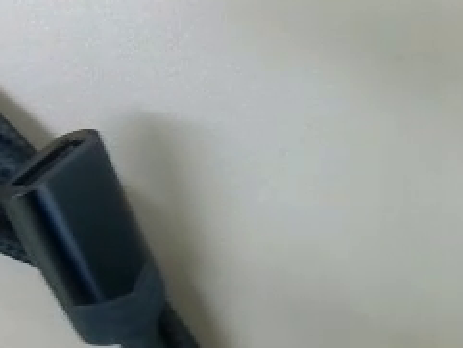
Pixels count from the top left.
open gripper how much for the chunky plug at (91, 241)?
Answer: Best guess: 1.7 centimeters.
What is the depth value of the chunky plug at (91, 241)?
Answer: It's roughly 10.0 centimeters from the lens.
